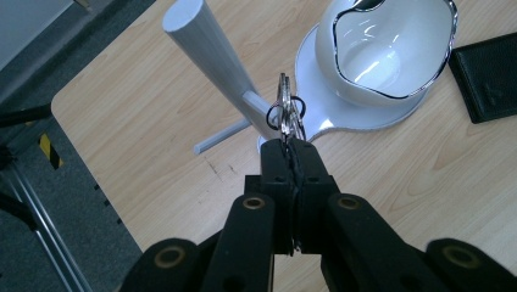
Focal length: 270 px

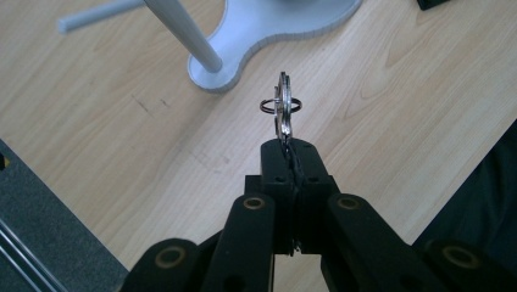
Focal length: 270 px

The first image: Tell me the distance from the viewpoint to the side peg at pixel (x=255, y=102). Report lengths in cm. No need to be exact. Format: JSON {"answer_cm": 16}
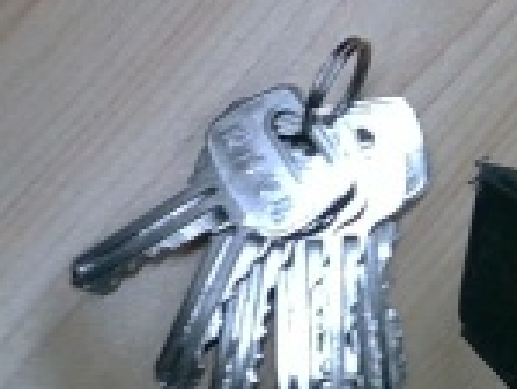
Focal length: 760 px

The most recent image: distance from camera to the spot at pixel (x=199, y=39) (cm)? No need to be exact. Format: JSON {"answer_cm": 14}
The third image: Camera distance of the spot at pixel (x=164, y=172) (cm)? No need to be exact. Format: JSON {"answer_cm": 14}
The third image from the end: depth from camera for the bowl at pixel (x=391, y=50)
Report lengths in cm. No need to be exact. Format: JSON {"answer_cm": 33}
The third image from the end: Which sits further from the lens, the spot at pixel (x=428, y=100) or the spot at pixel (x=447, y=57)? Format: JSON {"answer": "spot at pixel (x=428, y=100)"}
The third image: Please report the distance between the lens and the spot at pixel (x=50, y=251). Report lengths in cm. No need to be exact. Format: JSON {"answer_cm": 13}
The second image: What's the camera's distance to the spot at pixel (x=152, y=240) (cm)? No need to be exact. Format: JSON {"answer_cm": 29}
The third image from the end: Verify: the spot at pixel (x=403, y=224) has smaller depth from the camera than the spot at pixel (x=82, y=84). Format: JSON {"answer": true}
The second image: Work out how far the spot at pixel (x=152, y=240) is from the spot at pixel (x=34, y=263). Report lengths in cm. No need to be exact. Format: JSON {"answer_cm": 105}
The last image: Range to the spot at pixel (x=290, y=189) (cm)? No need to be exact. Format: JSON {"answer_cm": 13}
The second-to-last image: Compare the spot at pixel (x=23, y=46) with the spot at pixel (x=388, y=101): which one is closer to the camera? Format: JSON {"answer": "spot at pixel (x=388, y=101)"}
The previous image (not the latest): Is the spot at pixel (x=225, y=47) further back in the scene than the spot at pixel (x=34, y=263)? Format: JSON {"answer": false}
